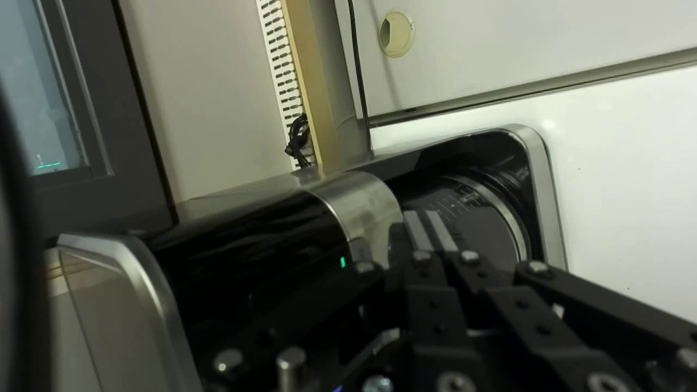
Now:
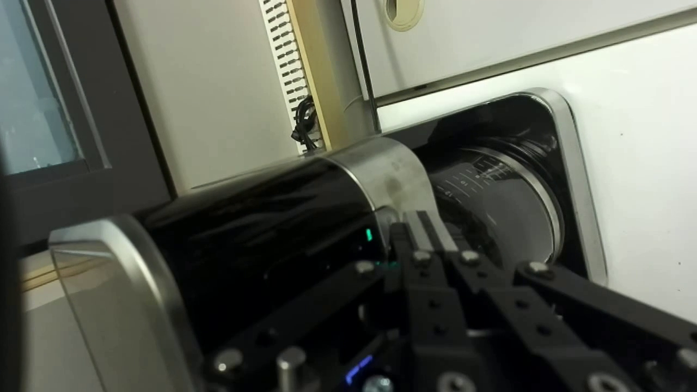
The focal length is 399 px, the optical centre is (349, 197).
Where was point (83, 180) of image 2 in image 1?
[87, 186]
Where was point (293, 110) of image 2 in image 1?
[288, 126]
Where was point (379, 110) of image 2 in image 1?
[371, 130]
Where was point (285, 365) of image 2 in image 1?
on the gripper
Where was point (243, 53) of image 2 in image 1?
[245, 70]
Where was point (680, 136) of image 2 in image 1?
[639, 176]
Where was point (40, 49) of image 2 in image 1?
[52, 61]
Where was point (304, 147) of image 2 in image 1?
[296, 161]
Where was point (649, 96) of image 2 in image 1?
[613, 138]
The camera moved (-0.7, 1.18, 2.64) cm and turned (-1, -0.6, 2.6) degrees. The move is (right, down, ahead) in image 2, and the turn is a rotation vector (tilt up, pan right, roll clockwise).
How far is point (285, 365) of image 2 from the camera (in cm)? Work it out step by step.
Match in image 1: it moves with the camera, so can't triangulate
Estimated depth: about 8.5 cm
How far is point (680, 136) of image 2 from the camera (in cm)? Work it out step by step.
Match in image 1: (639, 176)
Lens distortion: small
With the camera's turn undone = (639, 176) rotated by (1, 0.6, -2.6) degrees = (644, 155)
Shift in x = 644 - 680 = -36 px
Pixels from centre = 644 - 349 = 295 px
Depth = (focal length * move right - pixels from centre * move ahead) / shift = (399 * (-0.7) - 295 * 2.64) / (-36) = (-279.3 - 778.8) / (-36) = -1058.1 / (-36) = 29.4 cm
